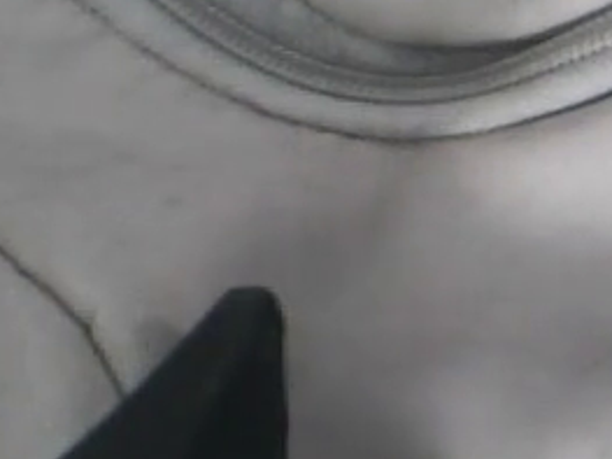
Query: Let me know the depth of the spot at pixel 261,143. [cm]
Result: 15.0 centimeters.
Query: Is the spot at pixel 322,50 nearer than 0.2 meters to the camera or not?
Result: Yes.
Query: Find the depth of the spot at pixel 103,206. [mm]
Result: 146 millimeters.
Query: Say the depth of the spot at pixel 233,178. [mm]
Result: 149 millimeters.
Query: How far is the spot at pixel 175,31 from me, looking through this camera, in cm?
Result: 14.7 centimeters.
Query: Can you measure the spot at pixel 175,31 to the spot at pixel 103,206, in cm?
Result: 2.3 centimeters.
